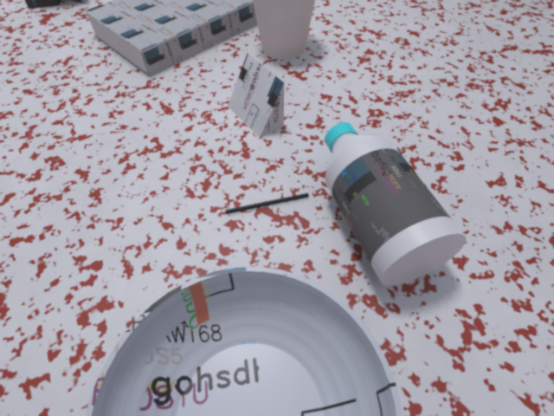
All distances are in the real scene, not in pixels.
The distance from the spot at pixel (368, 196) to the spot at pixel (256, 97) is 18.8 centimetres.
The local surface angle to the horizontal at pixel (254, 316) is 39 deg.
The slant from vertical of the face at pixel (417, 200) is 84 deg.
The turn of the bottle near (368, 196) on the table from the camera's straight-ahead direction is 19 deg.
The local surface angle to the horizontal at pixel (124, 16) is 0 deg.
